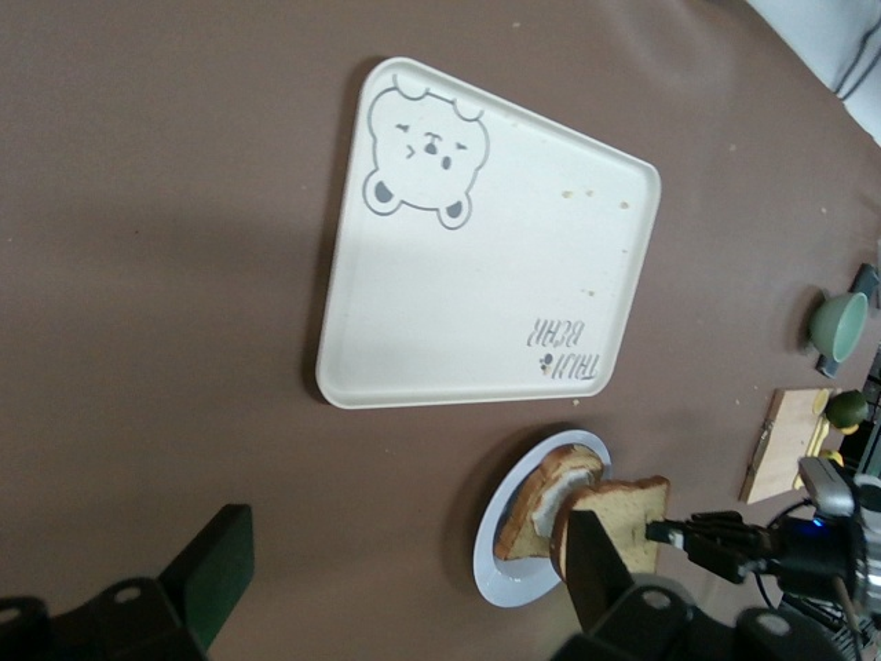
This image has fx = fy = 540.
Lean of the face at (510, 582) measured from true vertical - 74 deg
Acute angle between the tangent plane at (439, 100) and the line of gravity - 89 deg
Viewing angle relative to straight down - 40 deg
